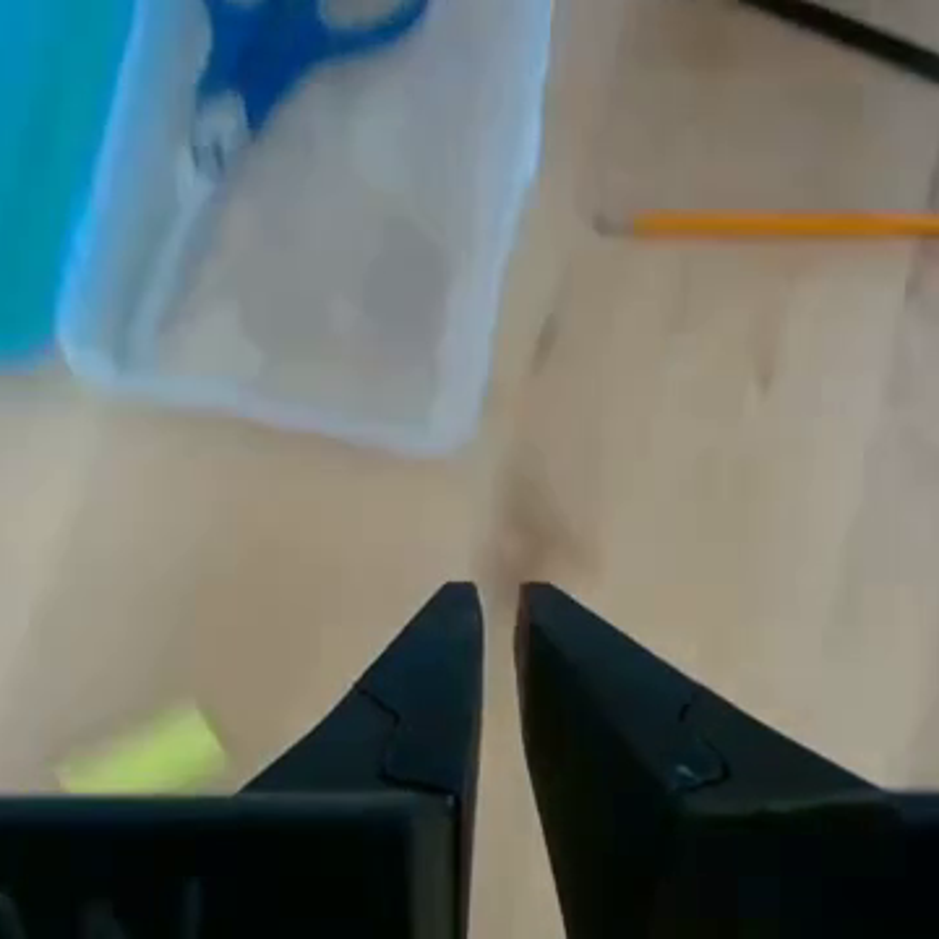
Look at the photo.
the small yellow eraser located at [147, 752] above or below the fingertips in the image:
below
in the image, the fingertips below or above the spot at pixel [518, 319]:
below
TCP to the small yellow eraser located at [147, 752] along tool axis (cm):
13.9
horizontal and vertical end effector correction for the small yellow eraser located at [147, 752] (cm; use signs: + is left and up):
[10.0, -12.9]
